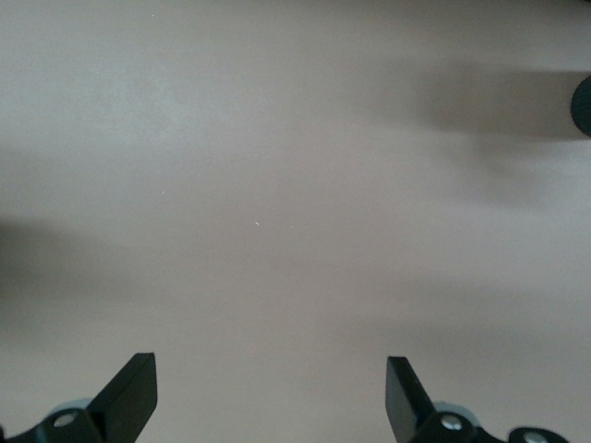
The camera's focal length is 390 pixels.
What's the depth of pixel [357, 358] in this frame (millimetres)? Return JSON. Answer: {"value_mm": 613}
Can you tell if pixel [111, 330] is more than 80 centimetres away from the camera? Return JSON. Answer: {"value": false}
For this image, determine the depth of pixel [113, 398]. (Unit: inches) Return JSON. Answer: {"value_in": 4.6}
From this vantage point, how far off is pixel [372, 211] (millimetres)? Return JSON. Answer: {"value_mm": 585}
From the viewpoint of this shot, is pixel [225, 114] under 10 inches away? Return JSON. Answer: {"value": false}
